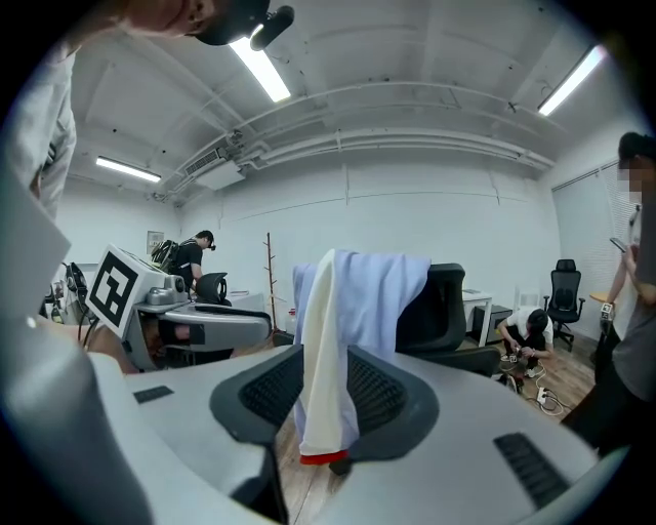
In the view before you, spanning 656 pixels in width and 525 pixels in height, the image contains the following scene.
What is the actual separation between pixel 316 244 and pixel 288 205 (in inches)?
31.81

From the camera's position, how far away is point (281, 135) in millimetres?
1920

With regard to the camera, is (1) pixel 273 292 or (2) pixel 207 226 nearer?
(1) pixel 273 292

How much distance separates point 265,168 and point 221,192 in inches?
46.18

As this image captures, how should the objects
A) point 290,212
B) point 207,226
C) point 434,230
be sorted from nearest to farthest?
point 434,230 < point 290,212 < point 207,226

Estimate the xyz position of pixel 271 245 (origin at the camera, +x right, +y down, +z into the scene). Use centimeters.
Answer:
(-92.9, -35.1, 241.8)

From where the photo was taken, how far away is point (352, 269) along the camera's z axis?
0.162 meters

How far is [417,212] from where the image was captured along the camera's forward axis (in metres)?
1.883

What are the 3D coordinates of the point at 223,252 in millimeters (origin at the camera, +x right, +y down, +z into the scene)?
(-2038, -282, 2684)

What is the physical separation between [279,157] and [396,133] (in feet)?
5.144

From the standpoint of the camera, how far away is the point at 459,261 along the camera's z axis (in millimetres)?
1743

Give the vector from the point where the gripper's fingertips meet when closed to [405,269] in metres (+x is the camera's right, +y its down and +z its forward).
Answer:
(0.087, -0.051, 0.042)

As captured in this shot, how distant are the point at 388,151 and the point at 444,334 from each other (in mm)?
2650

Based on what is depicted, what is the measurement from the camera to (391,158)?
76.19 inches

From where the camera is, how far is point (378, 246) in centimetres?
203.0

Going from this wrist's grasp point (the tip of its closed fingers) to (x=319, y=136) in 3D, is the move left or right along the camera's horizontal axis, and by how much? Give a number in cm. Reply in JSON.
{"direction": "left", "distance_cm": 10.1}

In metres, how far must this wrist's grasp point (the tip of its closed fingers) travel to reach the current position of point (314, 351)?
0.059

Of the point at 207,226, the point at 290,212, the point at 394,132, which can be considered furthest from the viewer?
the point at 207,226

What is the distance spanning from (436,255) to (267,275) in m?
2.556

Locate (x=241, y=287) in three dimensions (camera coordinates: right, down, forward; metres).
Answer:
(-1.572, 0.372, 2.574)

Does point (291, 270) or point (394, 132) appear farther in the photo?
point (291, 270)

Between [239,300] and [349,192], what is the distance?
2.225 meters

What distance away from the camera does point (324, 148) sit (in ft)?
5.668

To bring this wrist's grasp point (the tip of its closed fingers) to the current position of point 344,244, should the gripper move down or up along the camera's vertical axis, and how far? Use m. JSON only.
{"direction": "up", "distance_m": 0.369}

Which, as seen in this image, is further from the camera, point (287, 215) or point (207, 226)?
point (207, 226)

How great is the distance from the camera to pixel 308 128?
1.948 metres

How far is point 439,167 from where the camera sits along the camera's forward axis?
1.765 metres
